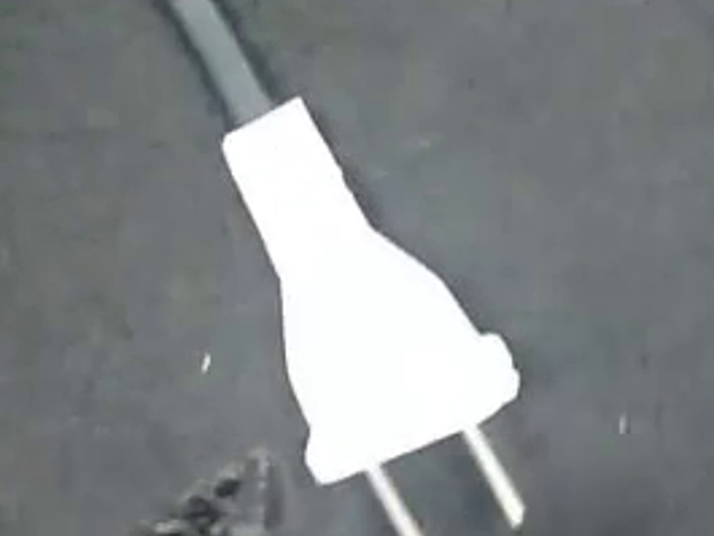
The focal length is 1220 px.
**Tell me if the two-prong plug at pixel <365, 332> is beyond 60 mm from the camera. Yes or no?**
yes

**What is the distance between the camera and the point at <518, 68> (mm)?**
~135 mm

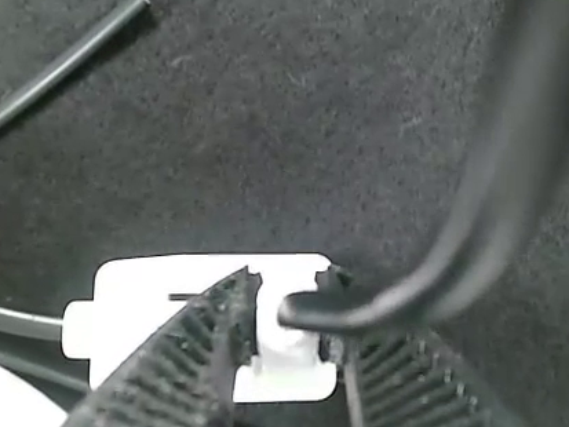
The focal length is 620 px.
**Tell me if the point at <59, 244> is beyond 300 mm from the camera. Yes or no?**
no

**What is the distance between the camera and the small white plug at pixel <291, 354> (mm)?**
~123 mm

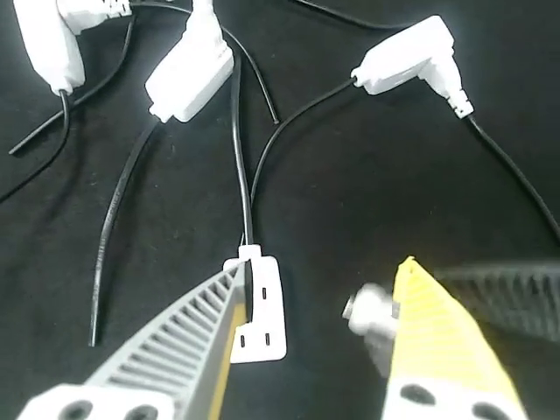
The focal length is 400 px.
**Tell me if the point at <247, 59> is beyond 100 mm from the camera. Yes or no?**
yes

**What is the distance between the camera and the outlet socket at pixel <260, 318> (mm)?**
~198 mm

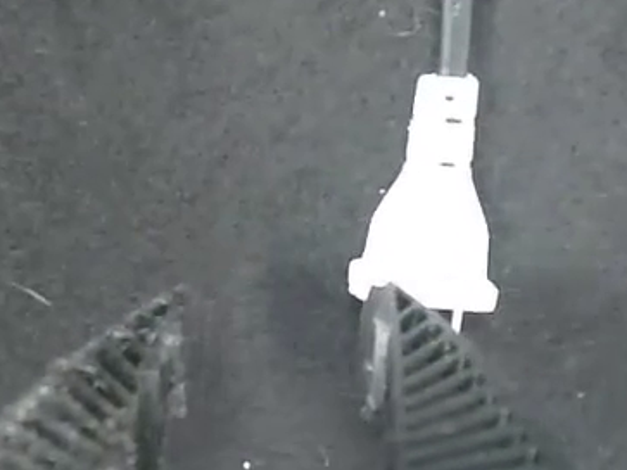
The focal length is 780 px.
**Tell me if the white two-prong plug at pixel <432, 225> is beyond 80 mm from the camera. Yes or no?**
yes

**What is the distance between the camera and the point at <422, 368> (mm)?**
~108 mm

